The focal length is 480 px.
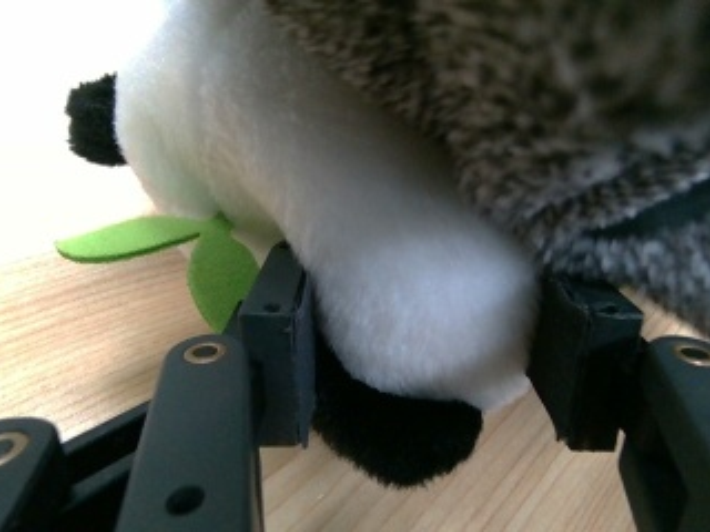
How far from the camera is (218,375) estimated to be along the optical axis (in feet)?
0.21

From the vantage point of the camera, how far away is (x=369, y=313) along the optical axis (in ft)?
0.26

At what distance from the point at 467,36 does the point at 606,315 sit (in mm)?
42

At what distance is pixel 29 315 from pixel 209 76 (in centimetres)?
10.0

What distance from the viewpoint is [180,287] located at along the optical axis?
0.519ft

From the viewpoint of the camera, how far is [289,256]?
89mm

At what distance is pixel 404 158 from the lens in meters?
0.07

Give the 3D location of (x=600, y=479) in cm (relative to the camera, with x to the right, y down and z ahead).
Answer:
(8.2, 7.1, 15.7)

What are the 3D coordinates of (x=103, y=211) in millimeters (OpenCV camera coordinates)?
(-87, -19, 169)

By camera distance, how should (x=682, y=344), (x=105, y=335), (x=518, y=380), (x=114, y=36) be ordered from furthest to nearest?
(x=114, y=36), (x=105, y=335), (x=518, y=380), (x=682, y=344)

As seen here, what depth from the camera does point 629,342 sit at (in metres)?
0.07

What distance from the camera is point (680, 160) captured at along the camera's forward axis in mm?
61

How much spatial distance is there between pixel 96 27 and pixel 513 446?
10.34 inches

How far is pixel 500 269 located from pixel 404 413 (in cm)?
3.0

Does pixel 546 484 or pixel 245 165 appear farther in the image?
pixel 546 484

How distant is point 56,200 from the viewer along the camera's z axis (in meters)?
0.17

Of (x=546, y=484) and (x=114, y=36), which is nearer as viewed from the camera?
(x=546, y=484)

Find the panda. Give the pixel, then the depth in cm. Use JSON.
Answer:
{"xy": [398, 300], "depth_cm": 7.8}
